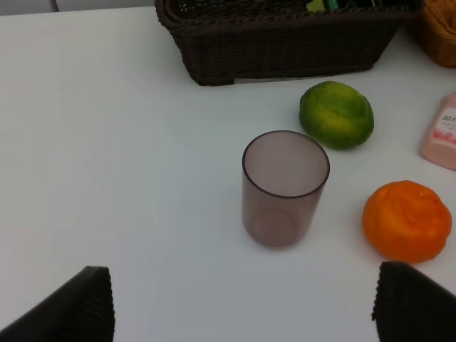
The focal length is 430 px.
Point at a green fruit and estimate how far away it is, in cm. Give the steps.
Pixel: (336, 115)
Endpoints: (300, 115), (372, 115)
Apparent span = 372 - 300 = 72 px
Actual span ≈ 7.3 cm
Distance from the camera = focal length × actual span / apparent span = 430 × 7.3 / 72 = 43.6 cm
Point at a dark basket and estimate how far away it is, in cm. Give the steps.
Pixel: (229, 39)
Endpoints: (175, 42), (388, 42)
Apparent span = 388 - 175 = 213 px
Actual span ≈ 23.8 cm
Distance from the camera = focal length × actual span / apparent span = 430 × 23.8 / 213 = 48.0 cm
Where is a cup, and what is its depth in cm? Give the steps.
Pixel: (286, 164)
Endpoints: (286, 130), (286, 246)
Apparent span = 246 - 130 = 116 px
Actual span ≈ 10.1 cm
Distance from the camera = focal length × actual span / apparent span = 430 × 10.1 / 116 = 37.4 cm
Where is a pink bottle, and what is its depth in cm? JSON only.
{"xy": [439, 147], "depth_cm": 43.7}
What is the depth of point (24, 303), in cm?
35.1
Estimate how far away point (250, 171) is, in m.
0.341
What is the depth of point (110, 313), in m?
0.121
